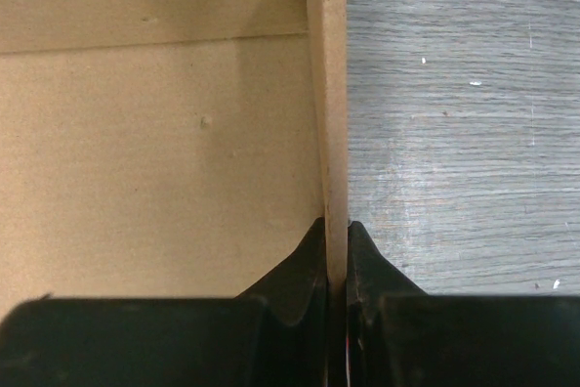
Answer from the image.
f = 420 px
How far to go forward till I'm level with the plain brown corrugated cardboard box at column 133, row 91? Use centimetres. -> 2.6 centimetres.
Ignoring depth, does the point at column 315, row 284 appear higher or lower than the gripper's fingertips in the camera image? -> Lower.
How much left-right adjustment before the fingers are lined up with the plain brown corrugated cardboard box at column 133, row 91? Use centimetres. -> 6.5 centimetres to the left.
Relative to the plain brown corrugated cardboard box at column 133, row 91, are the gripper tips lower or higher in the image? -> Lower.
